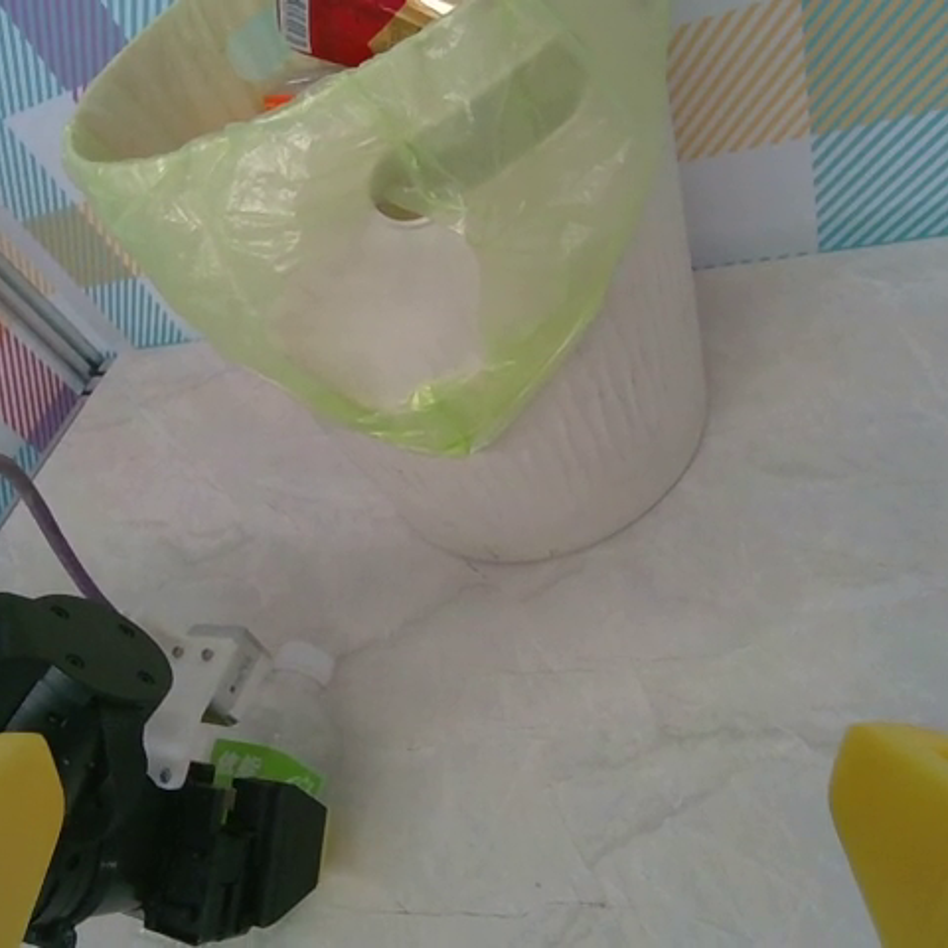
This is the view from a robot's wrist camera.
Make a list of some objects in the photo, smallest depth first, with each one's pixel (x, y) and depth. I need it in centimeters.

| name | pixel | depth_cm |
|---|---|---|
| green plastic bag | [409, 247] | 27.5 |
| white trash bin | [623, 419] | 38.8 |

